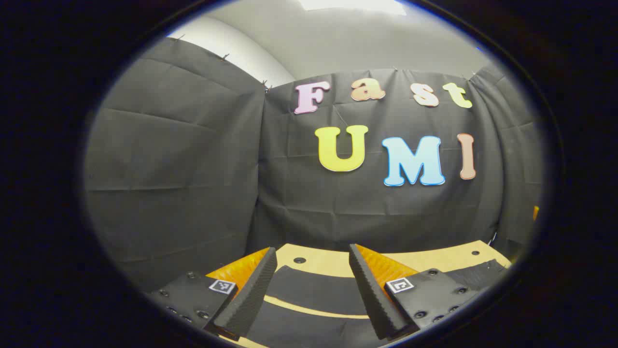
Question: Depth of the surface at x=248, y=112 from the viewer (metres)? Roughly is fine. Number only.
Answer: 1.3

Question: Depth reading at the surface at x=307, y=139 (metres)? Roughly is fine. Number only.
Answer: 1.1

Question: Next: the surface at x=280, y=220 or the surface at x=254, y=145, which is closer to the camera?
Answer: surface at x=280, y=220

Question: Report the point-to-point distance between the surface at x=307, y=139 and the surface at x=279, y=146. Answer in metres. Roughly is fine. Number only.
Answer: 0.3

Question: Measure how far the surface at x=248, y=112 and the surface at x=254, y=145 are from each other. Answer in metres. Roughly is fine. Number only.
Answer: 0.4

